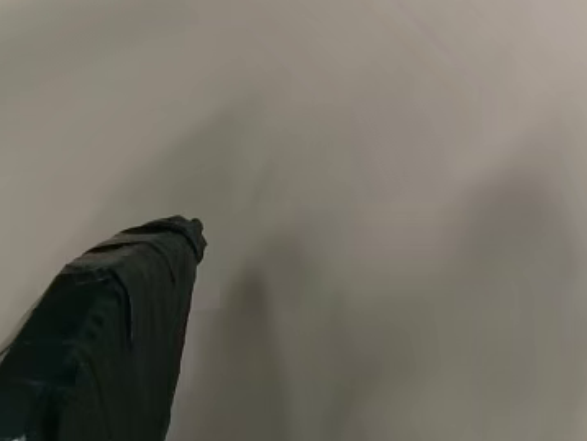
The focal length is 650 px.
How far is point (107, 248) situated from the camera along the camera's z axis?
0.281 feet

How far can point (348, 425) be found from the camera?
10.5 cm

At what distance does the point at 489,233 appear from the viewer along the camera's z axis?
0.385ft

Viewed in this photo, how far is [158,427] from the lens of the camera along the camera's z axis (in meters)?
0.09

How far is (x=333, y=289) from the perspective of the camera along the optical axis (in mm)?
117

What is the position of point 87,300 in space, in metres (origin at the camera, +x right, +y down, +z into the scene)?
(-0.021, 0.008, 0.071)

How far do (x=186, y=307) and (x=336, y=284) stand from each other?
31mm

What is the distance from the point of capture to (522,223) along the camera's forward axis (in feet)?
0.38

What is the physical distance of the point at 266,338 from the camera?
0.371ft

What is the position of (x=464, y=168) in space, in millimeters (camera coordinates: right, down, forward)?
(34, -10, 125)

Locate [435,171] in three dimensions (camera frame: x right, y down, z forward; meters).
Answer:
(0.028, -0.010, 0.125)

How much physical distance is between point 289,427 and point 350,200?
4.3cm

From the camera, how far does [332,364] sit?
0.362ft

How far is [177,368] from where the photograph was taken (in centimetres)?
9.5
